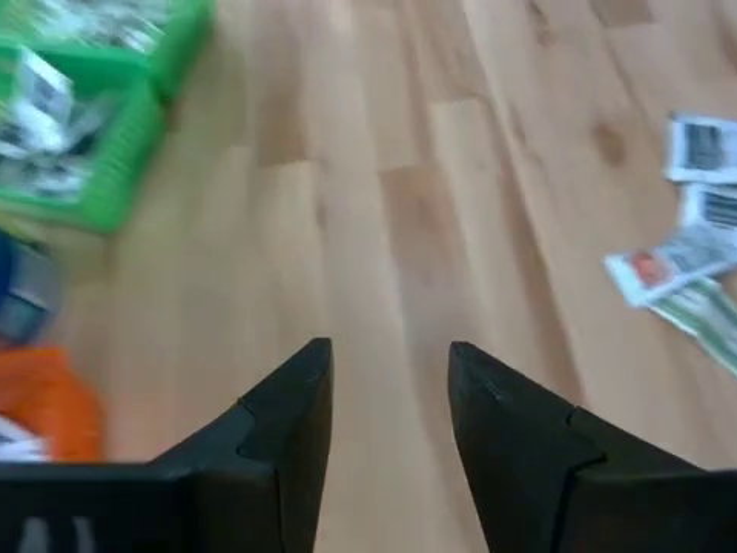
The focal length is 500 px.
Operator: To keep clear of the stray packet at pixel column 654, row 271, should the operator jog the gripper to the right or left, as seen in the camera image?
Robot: Left.
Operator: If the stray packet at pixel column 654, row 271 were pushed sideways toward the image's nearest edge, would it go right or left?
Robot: Right.
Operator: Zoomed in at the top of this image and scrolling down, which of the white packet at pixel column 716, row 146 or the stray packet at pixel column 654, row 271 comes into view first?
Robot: The white packet.
